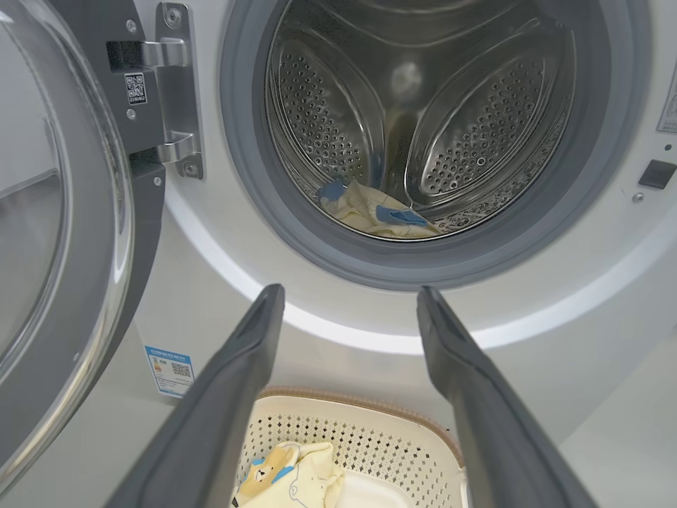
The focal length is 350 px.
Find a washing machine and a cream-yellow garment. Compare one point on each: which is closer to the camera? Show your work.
Washing machine: at (527, 154), depth ≈ 31.8 cm
Cream-yellow garment: at (295, 480), depth ≈ 41.1 cm
Comparison: 31.8 < 41.1
Closer to the camera: washing machine
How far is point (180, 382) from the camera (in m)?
0.471
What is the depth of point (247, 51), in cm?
25.4
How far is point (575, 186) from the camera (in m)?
0.292
